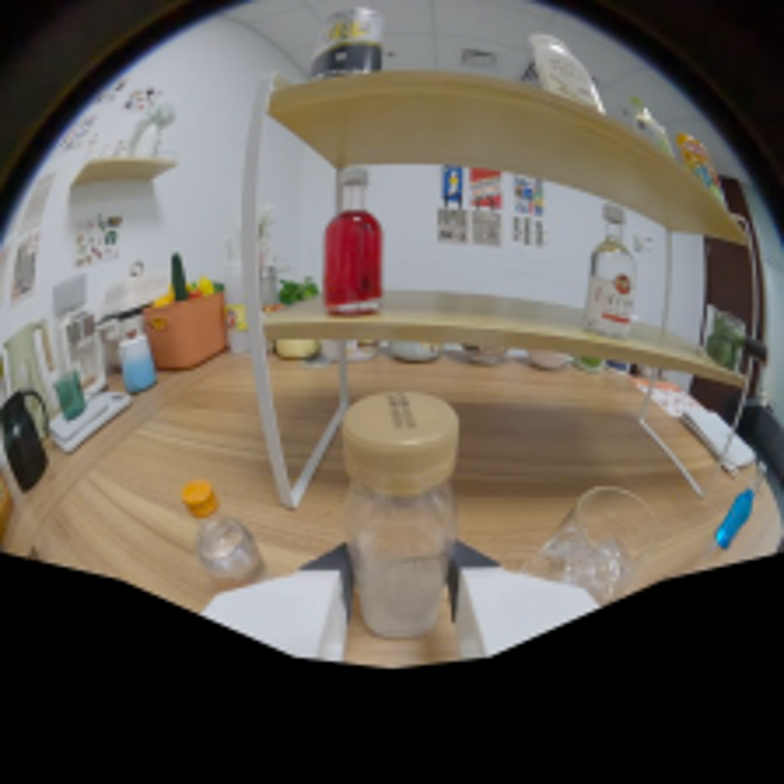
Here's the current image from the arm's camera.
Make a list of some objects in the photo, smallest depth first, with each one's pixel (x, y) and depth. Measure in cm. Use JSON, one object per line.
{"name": "small bottle with orange cap", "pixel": [225, 547], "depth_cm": 12.7}
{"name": "clear glass cup", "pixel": [575, 519], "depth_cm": 13.3}
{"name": "clear glass liquor bottle", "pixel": [614, 271], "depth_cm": 15.0}
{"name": "red liquid bottle", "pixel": [351, 271], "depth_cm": 17.3}
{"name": "orange basket", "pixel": [183, 334], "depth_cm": 52.2}

